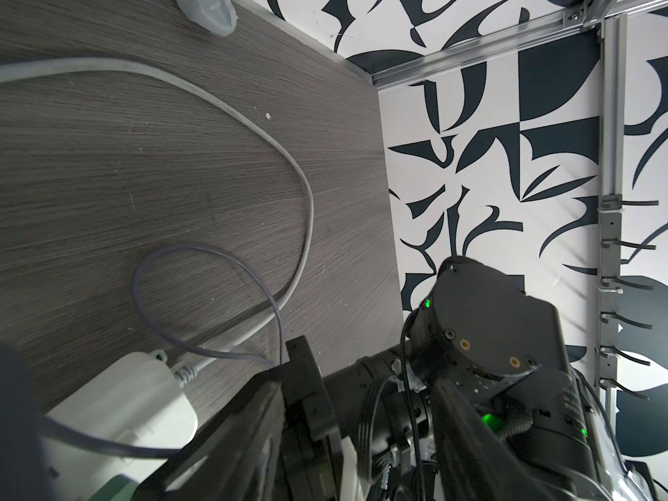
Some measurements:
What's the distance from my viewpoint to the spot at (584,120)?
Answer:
Approx. 52.2 centimeters.
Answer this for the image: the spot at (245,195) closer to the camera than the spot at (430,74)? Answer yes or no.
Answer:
Yes.
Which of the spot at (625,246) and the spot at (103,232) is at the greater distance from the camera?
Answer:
The spot at (625,246).
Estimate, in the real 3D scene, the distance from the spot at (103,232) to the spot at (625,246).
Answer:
Approx. 83.0 centimeters.
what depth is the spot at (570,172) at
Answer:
Approx. 55.6 centimeters.
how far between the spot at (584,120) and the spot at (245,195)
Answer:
Approx. 66.5 centimeters.
